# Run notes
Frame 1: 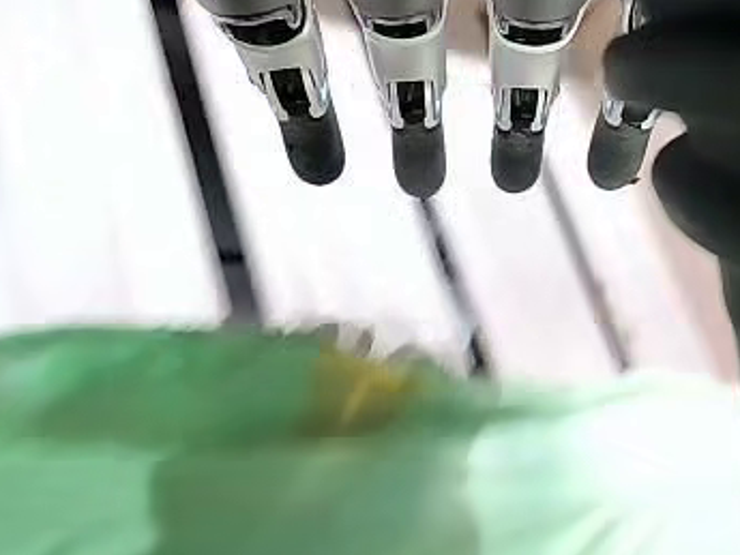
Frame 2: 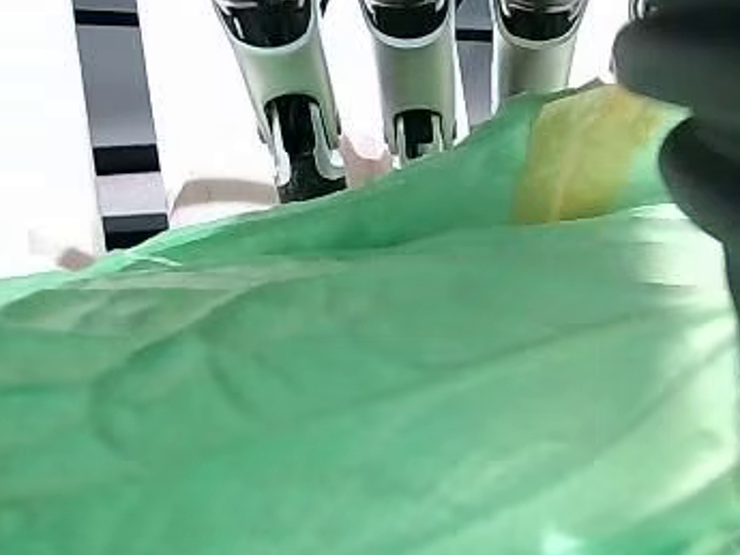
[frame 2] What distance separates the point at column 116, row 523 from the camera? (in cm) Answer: 10.5 centimetres
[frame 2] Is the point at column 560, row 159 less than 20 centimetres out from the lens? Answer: yes
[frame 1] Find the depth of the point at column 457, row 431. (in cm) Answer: 17.8 centimetres
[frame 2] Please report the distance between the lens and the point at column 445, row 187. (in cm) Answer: 12.2 centimetres
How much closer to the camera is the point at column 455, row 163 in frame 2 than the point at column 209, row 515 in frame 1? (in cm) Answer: 2.6 centimetres
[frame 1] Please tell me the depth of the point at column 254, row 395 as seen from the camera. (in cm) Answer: 16.4 centimetres
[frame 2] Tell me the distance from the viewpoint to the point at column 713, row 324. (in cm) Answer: 10.6 centimetres
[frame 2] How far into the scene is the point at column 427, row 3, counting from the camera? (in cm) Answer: 11.7 centimetres
